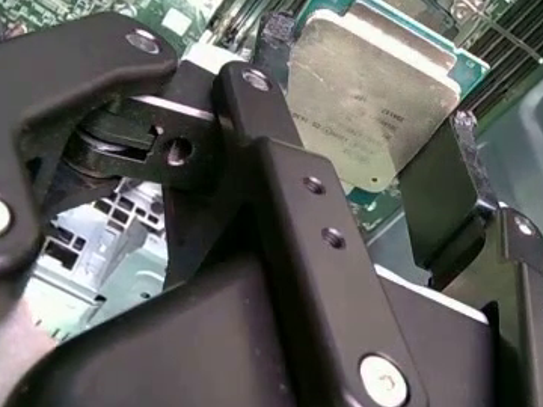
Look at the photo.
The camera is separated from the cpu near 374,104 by 6 inches.
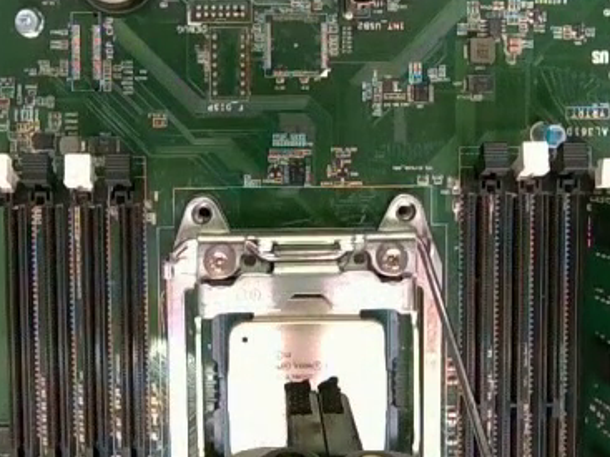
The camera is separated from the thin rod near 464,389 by 7 inches.
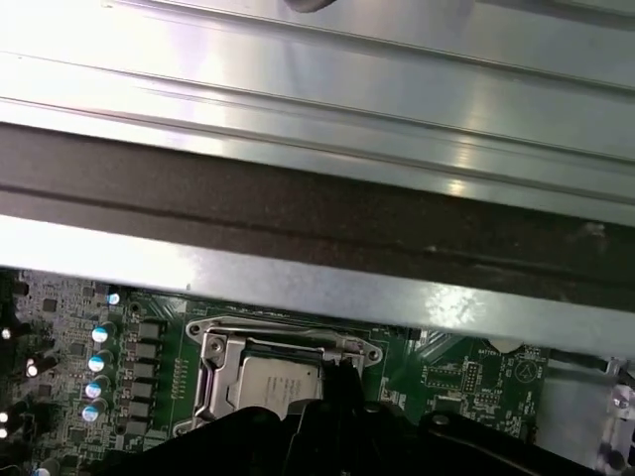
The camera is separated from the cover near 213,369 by 8 inches.
